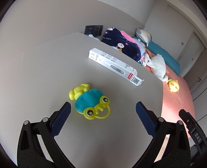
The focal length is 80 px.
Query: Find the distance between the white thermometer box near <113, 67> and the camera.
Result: 20.9 cm
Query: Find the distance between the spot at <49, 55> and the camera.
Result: 19.9 cm
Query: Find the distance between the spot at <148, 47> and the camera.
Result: 138.5 cm
